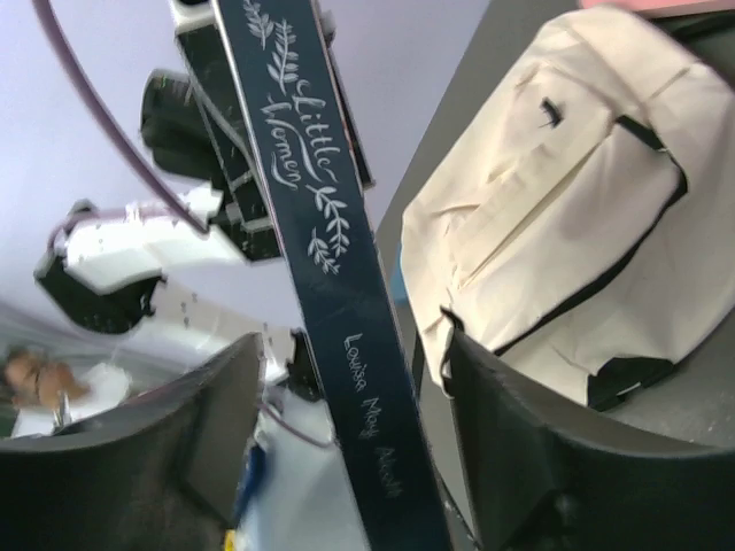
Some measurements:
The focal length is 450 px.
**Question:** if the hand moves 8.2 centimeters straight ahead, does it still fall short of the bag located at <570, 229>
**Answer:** Yes.

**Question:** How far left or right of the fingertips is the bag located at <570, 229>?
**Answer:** 14.5 centimeters right.

